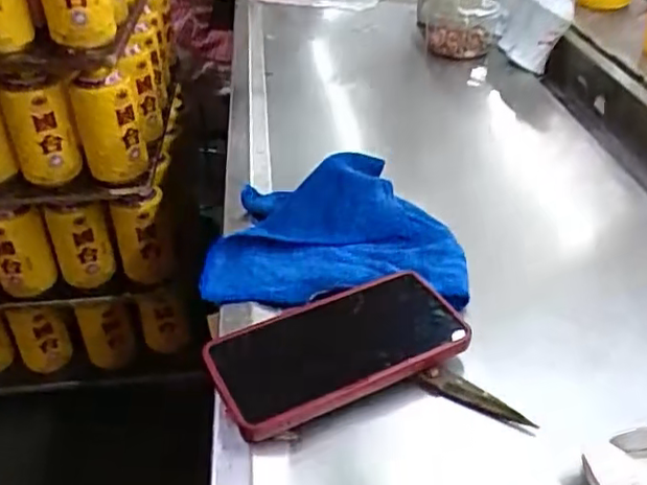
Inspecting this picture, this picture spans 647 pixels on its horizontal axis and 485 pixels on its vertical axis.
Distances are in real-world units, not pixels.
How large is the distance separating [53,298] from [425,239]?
788 mm

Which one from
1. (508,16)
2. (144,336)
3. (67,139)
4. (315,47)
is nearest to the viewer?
(67,139)

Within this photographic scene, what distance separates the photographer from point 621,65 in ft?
2.991

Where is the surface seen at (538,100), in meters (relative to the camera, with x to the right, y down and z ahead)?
(0.331, -0.217, 1.018)

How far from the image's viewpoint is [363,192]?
595mm

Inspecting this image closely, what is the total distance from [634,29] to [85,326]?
105.5 cm

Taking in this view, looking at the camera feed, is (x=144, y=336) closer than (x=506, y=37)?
No

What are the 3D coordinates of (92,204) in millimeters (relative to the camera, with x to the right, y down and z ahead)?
(-355, -59, 1032)

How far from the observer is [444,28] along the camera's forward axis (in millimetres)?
1094

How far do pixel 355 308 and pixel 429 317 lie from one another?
5.1cm

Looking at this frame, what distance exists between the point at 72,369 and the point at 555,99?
0.973 m

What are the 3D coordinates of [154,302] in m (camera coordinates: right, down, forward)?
(-0.300, 0.107, 1.190)

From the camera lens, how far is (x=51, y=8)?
0.892m

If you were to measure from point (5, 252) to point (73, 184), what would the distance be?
0.542ft

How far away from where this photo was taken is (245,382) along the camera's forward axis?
1.540ft

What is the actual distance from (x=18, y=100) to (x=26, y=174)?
0.130 metres

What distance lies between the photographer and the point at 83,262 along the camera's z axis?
1.102m

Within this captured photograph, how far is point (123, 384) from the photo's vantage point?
4.200ft

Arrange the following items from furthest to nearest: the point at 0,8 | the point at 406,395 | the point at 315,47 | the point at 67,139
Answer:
1. the point at 315,47
2. the point at 67,139
3. the point at 0,8
4. the point at 406,395

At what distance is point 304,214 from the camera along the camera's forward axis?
0.586 metres

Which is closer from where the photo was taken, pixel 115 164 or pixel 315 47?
pixel 115 164

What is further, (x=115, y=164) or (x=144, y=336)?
(x=144, y=336)

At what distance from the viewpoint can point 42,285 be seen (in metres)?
1.109
